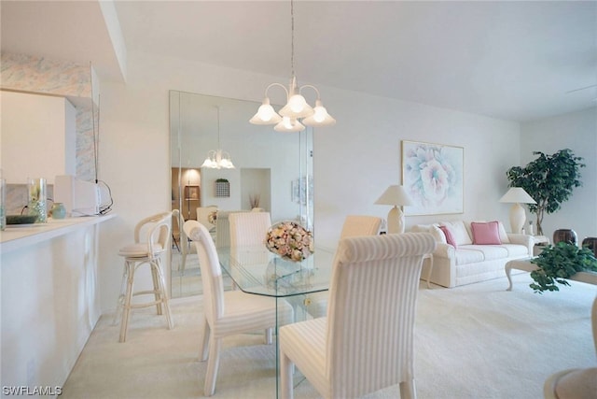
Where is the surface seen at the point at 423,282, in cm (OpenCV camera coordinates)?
(177, 118, 385)

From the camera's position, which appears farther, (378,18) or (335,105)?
(335,105)

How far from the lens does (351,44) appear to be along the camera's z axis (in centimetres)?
279

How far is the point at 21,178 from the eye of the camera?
2.26 metres

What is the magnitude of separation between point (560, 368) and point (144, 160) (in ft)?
13.1

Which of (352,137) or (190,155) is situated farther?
(352,137)

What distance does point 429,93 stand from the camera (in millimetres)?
4219

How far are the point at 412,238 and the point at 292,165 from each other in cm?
271

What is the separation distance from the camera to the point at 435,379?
178 cm

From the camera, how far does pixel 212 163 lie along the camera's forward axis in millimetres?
3252

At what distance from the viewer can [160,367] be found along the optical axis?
1.92 meters

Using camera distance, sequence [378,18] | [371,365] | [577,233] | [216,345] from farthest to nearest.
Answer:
1. [577,233]
2. [378,18]
3. [216,345]
4. [371,365]

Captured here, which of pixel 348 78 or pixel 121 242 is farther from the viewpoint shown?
pixel 348 78

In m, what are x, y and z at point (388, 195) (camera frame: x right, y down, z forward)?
(1.28, -0.05, 3.87)

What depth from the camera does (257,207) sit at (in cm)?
355

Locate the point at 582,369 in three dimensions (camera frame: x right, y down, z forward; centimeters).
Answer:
(104, 62, 99)

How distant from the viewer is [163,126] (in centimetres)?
304

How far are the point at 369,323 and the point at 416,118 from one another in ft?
14.3

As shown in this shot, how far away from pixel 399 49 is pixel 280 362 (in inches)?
122

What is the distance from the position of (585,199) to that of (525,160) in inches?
49.0

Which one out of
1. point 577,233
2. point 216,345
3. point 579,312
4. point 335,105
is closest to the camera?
point 216,345

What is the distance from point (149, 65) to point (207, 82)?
606 millimetres

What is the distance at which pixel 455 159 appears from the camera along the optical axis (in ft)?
16.7
